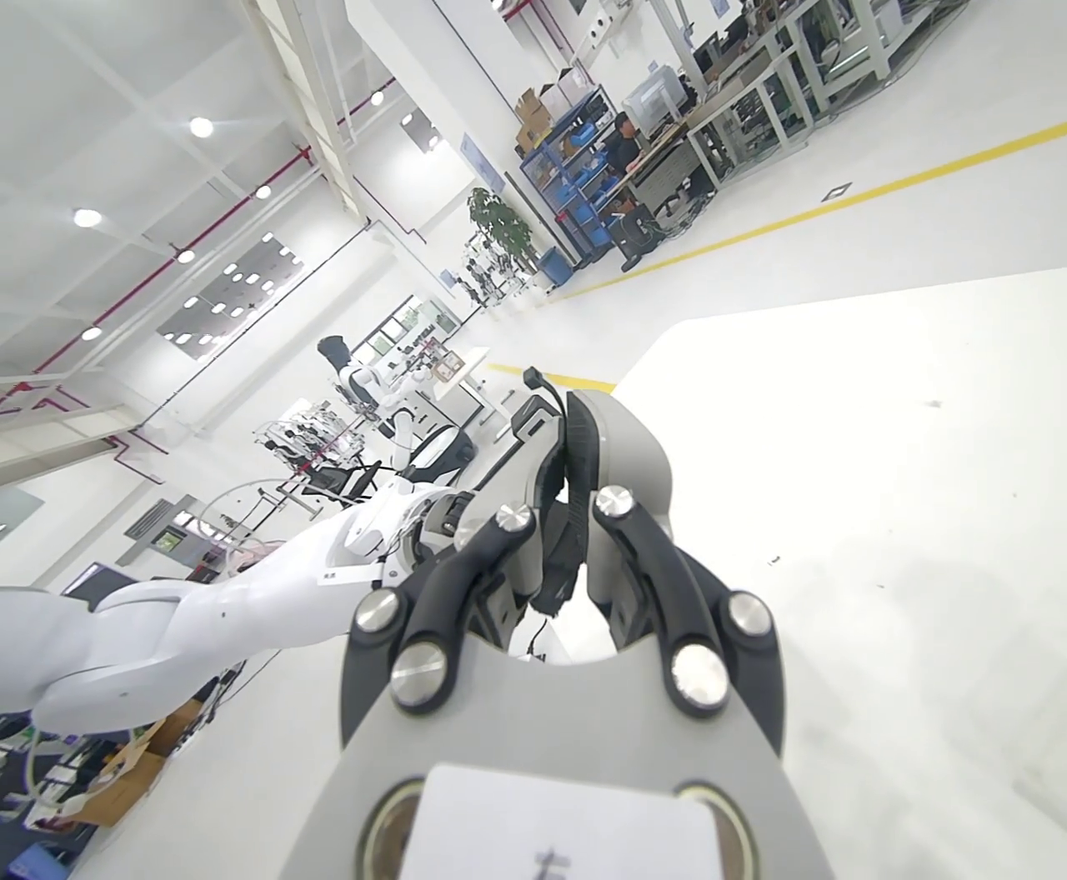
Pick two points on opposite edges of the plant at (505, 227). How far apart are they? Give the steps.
True size ≈ 118.7 cm
Endpoints: (470, 194), (538, 259)
Size in the image = √((538 − 470)² + (259 − 194)²) = 94 px
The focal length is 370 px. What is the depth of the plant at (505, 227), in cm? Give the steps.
Distance = focal length × true size / size in the image = 370 × 118.7 / 94 = 467.2 cm
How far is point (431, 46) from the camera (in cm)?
380.4
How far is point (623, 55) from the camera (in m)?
4.291
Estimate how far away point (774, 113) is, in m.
2.881
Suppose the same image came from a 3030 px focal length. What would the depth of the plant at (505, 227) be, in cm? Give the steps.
Distance = focal length × true size / size in the image = 3030 × 118.7 / 94 = 3826.2 cm
